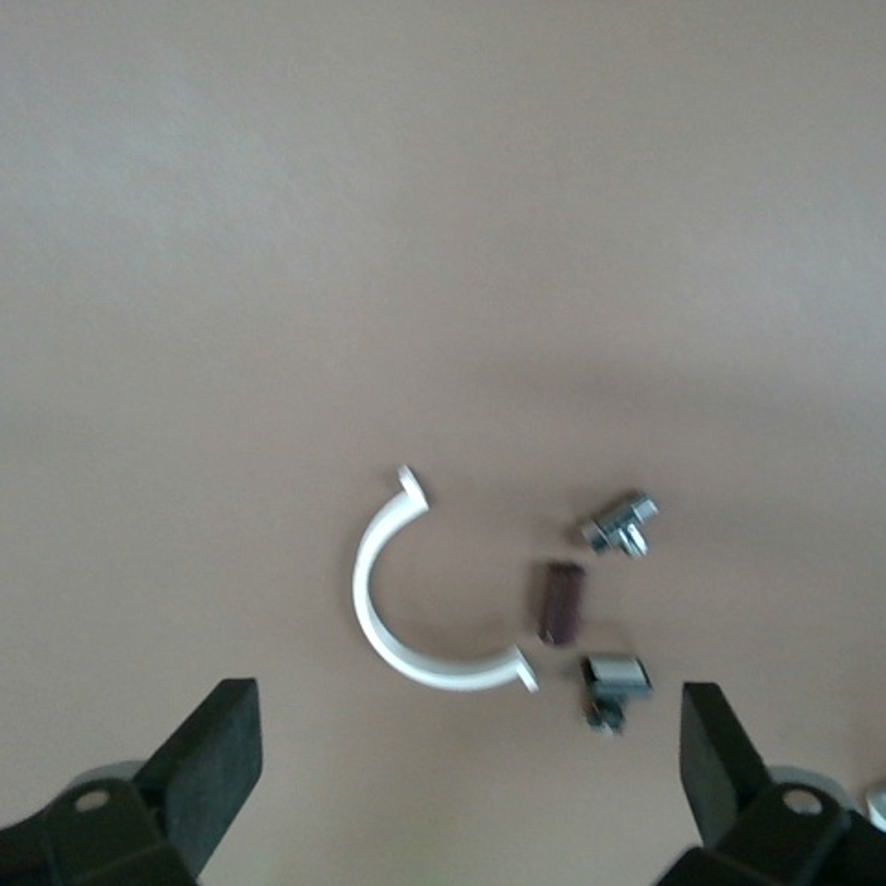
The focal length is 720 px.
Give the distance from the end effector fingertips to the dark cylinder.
Roughly 38.4 centimetres

